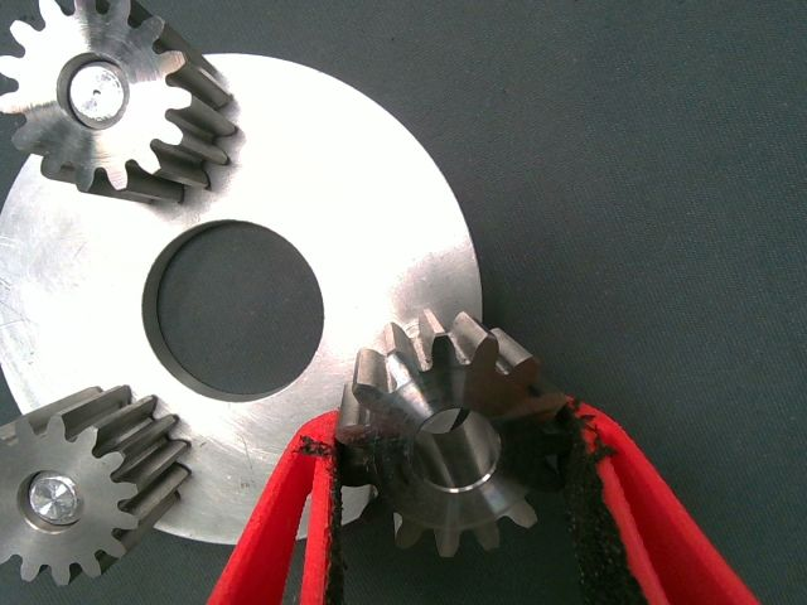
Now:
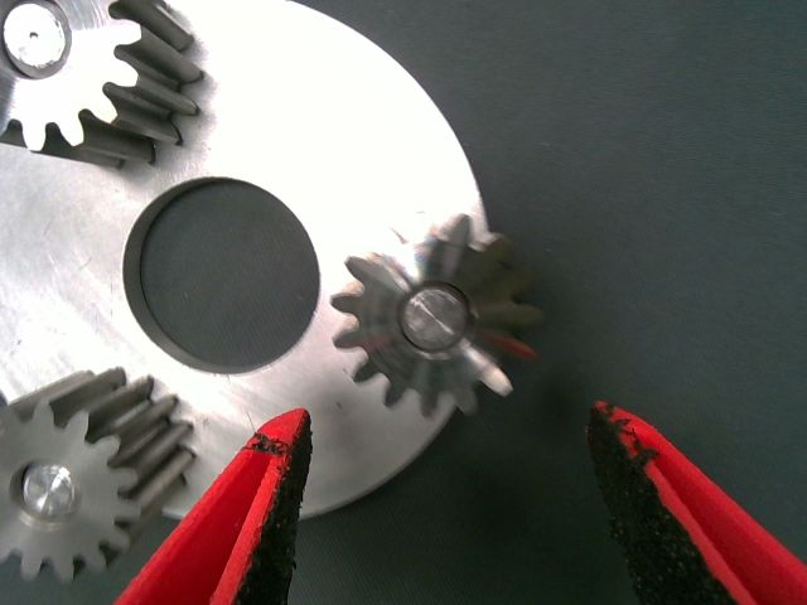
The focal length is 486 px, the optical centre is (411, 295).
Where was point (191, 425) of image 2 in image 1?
[188, 444]
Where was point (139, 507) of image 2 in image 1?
[136, 519]
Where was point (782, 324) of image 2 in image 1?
[720, 326]
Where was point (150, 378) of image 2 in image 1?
[154, 398]
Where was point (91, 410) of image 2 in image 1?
[99, 426]
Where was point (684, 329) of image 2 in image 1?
[631, 335]
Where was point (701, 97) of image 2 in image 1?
[629, 129]
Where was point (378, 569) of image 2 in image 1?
[365, 572]
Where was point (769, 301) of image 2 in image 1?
[707, 306]
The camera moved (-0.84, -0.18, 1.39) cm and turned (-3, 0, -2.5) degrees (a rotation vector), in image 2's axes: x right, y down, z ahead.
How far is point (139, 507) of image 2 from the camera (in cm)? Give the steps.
In image 1: (136, 519)
Lens distortion: small
With the camera's turn undone = (136, 519) rotated by (3, 0, 2.5) degrees = (133, 477)
Disparity in y = 477 − 507 = -30 px
Pixels from centre = 477 − 295 = 182 px
Depth = (focal length × move down − pixels from centre × move ahead) / disparity = (486 × (-0.18) − 182 × 1.39) / (-30) = (-87.48 − 252.98) / (-30) = -340.46 / (-30) = 11.3 cm
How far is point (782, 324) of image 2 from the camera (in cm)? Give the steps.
In image 1: (720, 326)
Lens distortion: small
With the camera's turn undone = (720, 326) rotated by (3, 0, 2.5) degrees = (718, 314)
Disparity in x = 718 − 782 = -64 px
Pixels from centre = 718 − 411 = 307 px
Depth = (focal length × move right − pixels from centre × move ahead) / disparity = (486 × (-0.84) − 307 × 1.39) / (-64) = (-408.24 − 426.73) / (-64) = -834.97 / (-64) = 13.0 cm
